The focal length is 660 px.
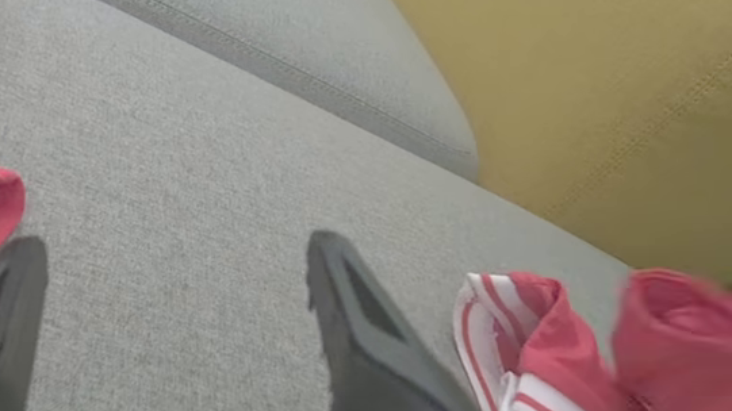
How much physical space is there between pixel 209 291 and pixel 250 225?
52mm

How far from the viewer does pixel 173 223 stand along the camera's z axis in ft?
0.821

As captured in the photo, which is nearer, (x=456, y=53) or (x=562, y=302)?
(x=562, y=302)

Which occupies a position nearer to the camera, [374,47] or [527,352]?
[527,352]

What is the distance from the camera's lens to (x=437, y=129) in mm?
738

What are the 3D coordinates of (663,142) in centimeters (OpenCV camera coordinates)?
(27.8, -6.1, 73.7)

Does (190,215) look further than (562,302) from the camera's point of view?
No

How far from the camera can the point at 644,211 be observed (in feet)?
2.551

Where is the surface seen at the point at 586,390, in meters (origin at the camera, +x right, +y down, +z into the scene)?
(0.084, 0.073, 0.294)

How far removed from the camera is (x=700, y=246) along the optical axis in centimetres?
83.3

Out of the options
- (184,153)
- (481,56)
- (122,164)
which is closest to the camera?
(122,164)

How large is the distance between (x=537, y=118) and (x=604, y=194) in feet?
0.361

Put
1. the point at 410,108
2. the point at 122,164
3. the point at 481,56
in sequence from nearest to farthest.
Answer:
the point at 122,164
the point at 410,108
the point at 481,56

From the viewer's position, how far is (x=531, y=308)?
0.309 metres

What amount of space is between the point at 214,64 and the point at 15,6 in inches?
5.43

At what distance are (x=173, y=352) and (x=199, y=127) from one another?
14.4 centimetres

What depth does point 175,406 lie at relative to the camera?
193 millimetres

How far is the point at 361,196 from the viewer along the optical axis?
375mm

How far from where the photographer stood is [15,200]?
7.57 inches

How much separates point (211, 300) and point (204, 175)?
7.5cm

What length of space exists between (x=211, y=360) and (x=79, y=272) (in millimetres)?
53

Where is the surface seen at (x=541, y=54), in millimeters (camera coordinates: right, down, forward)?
(194, -174, 843)

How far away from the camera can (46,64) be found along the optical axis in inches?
10.81
